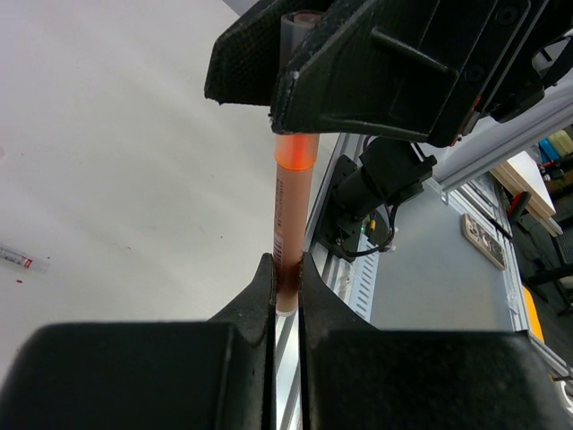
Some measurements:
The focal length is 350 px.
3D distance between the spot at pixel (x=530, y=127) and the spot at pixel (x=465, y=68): 70 cm.
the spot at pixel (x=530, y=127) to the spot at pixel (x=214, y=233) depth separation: 29 cm.
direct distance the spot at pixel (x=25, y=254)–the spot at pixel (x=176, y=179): 16 cm.
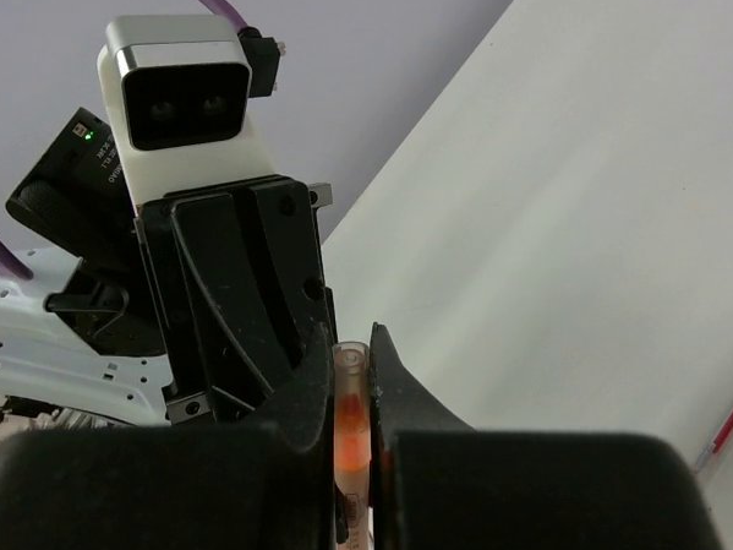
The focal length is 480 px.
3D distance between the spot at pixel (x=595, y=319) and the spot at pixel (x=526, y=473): 36 cm.
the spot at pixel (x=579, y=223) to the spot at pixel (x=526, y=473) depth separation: 38 cm.
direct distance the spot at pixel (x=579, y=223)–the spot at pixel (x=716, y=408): 18 cm.
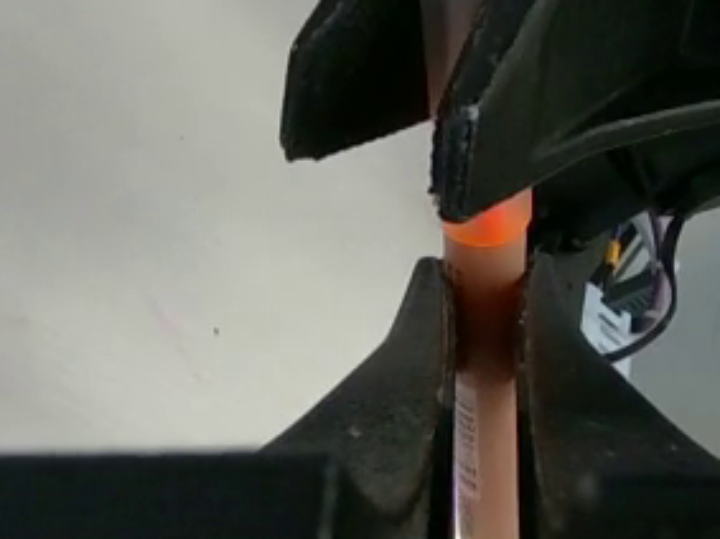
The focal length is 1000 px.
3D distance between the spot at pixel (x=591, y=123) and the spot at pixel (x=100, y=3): 32 cm.
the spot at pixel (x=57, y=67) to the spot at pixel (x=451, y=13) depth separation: 28 cm.
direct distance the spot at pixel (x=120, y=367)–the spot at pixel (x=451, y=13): 27 cm.
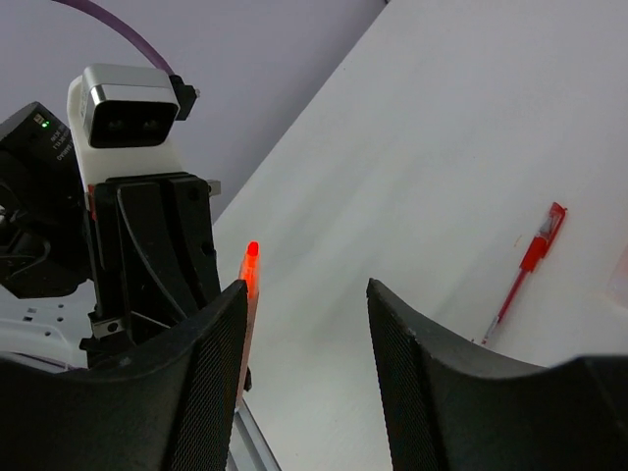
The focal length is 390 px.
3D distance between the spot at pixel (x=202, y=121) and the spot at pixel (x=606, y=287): 66 cm.
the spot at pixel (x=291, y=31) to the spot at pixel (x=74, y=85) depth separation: 55 cm.
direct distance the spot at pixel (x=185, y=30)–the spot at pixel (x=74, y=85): 55 cm.
